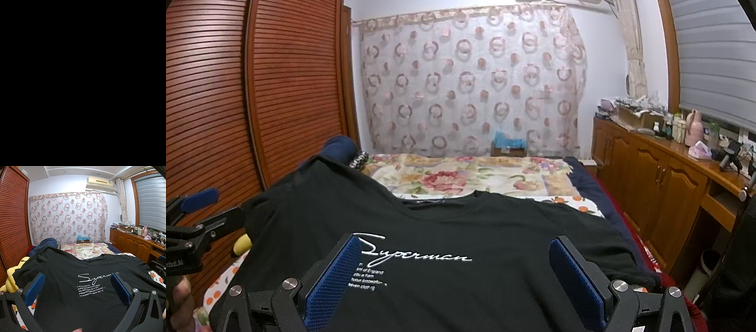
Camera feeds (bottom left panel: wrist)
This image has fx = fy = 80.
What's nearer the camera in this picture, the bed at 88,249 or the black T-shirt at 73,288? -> The black T-shirt.
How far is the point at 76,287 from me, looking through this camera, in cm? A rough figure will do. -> Roughly 26 cm from the viewpoint.
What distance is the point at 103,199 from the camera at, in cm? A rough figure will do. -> I'd say 194 cm.
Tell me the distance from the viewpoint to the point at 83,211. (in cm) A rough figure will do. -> Looks like 200 cm.
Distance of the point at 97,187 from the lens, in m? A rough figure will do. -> I'd say 1.67 m.
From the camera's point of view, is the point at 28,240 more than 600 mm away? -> Yes
